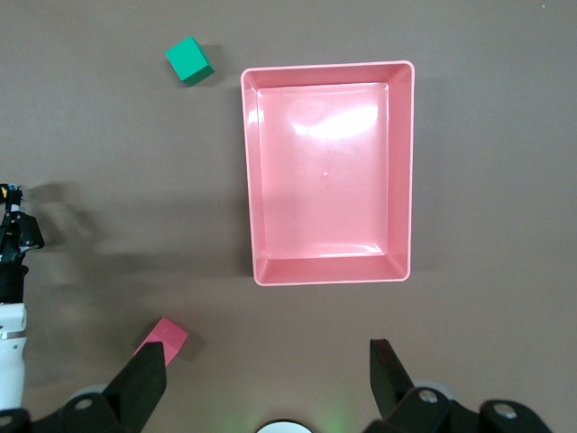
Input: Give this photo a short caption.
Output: Empty pink tray and blocks on grey
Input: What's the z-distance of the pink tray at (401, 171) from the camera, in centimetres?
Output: 53.0 centimetres
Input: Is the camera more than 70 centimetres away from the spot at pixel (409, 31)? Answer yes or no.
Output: no
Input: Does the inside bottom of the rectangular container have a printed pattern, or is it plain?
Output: It is plain and glossy, with bright reflections of light on it.
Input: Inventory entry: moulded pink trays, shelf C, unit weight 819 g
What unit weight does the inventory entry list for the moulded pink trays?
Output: 819 g
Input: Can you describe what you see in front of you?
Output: An empty pink rectangular tray sits on a plain grey surface, with a green block above and to its left and a pink block below and to its left. Dark gripper fingers reach in from the bottom edge, and part of a black and white device shows at the left edge.
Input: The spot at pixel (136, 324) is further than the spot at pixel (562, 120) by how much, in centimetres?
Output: 10.5 centimetres
